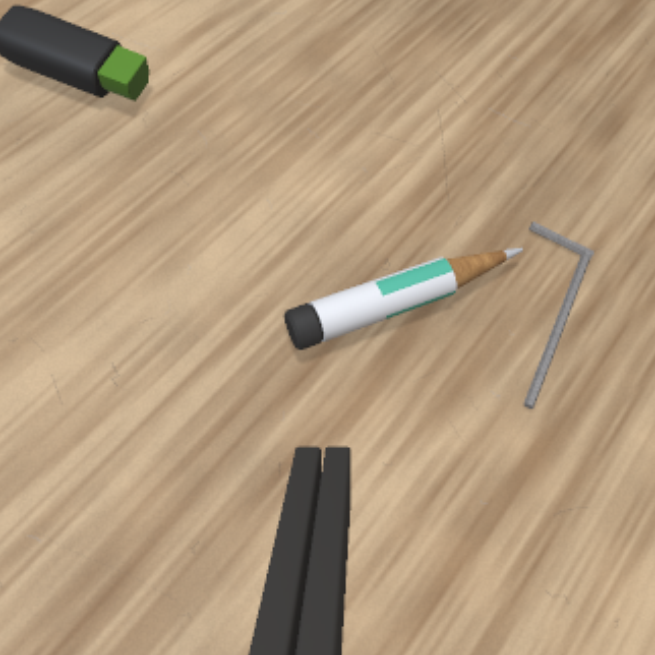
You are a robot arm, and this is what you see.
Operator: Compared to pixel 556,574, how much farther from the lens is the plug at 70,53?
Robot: 4.2 centimetres
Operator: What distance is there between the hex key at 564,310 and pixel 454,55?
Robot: 12.1 centimetres
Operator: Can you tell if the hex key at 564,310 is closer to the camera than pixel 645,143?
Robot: yes
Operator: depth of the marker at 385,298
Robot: 20.7 centimetres
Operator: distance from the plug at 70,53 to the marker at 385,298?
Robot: 13.8 centimetres
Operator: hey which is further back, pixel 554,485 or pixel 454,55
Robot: pixel 454,55
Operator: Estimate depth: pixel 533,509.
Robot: 19.7 centimetres
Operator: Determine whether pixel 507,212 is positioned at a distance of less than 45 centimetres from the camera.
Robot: yes
